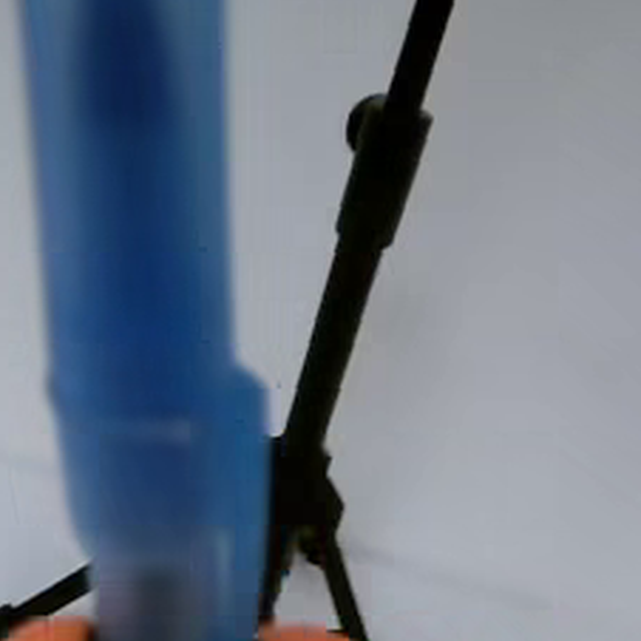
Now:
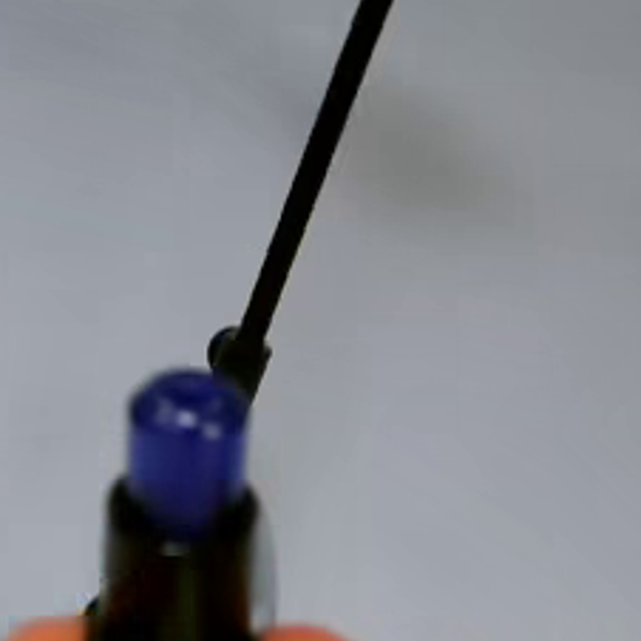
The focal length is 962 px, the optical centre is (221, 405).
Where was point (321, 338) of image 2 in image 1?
[490, 109]
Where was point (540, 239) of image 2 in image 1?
out of view
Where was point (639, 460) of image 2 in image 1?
out of view
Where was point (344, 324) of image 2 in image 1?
[519, 87]
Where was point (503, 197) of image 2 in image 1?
out of view
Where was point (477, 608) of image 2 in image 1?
out of view
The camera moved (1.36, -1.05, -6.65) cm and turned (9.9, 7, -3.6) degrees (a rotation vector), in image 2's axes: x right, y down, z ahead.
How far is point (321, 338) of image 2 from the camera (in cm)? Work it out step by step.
In image 1: (490, 109)
Lens distortion: small
Corrected for the turn = (490, 109) rotated by (-9.9, -7, 3.6) degrees = (371, 301)
Shift in x = 371 - 321 = 50 px
Pixels from centre = 371 - 221 = 150 px
Depth = (focal length * move right - pixels from centre * move ahead) / shift = (962 * 1.36 - 150 * (-6.65)) / 50 = (1308.32 - (-997.5)) / 50 = 2305.82 / 50 = 46.1 cm
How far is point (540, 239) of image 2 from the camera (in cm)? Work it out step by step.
In image 1: out of view, so can't triangulate
Depth by eye: about 46.1 cm
